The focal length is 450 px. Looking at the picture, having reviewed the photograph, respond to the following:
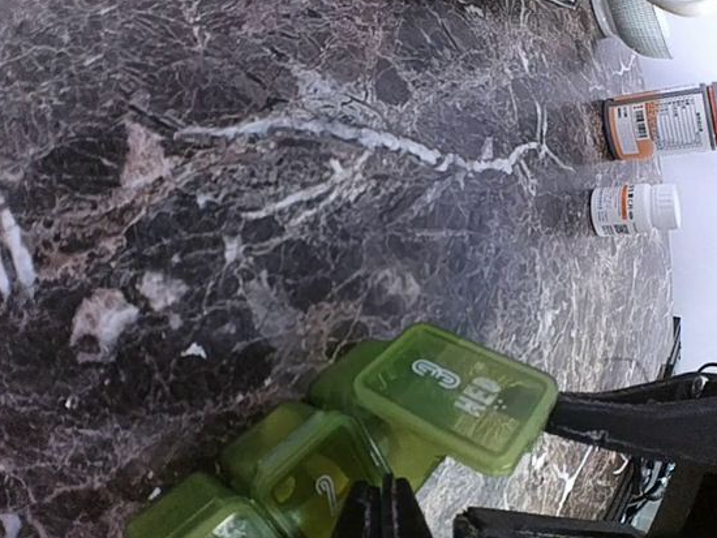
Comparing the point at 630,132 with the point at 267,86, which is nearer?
the point at 267,86

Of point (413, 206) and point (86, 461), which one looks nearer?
point (86, 461)

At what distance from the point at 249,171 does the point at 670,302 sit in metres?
0.610

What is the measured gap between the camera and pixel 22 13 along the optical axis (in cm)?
6.5

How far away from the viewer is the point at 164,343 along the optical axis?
91mm

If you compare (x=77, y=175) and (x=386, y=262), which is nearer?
(x=77, y=175)

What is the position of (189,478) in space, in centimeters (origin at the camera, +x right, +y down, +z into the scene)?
(-3.9, 4.8, 9.1)

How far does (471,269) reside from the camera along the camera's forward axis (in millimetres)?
168

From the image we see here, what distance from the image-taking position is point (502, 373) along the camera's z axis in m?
0.093

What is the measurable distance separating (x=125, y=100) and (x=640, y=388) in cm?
15.2

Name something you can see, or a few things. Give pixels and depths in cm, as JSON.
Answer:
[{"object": "green pill box", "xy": [291, 467], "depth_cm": 8.4}, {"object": "small bottle", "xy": [634, 207], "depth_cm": 24.1}]

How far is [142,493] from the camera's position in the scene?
85 millimetres

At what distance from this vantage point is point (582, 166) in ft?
0.843

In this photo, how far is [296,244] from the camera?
115 millimetres

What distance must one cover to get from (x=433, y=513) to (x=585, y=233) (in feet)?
0.636

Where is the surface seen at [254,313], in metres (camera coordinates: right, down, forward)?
(-0.025, 0.011, 0.107)

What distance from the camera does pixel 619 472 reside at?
35.3 centimetres

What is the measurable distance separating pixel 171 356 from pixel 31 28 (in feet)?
0.259
